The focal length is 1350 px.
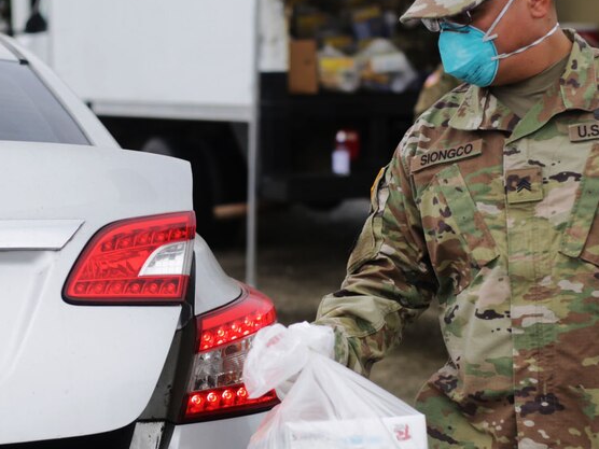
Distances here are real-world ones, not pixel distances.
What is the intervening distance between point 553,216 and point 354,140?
6288 mm

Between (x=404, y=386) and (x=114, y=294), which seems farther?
(x=404, y=386)

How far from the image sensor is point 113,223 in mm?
2409

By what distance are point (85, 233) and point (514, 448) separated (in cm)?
83

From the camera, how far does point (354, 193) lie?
837 cm

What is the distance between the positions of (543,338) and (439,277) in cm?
28

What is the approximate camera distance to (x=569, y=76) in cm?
236

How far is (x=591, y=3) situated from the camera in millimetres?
9410

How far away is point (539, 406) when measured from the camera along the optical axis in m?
2.29

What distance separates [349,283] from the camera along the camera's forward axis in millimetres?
2544

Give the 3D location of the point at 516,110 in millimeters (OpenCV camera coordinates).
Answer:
(387, -203, 2414)

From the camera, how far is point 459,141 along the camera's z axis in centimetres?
244

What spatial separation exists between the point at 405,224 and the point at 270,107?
5428mm

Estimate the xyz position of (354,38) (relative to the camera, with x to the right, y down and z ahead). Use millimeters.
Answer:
(381, -1279, 9292)

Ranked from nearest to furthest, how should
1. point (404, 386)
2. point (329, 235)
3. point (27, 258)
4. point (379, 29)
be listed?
point (27, 258) → point (404, 386) → point (379, 29) → point (329, 235)

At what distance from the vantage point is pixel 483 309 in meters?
2.35

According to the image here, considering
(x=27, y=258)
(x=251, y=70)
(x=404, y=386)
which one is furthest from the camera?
(x=251, y=70)

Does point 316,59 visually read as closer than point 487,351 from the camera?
No

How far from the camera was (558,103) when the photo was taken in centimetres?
234

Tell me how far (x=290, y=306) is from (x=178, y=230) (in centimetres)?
555

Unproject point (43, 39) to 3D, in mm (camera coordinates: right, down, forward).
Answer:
(-2062, -1493, 10880)

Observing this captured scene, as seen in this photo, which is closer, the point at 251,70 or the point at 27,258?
the point at 27,258

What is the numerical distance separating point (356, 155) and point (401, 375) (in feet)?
8.59
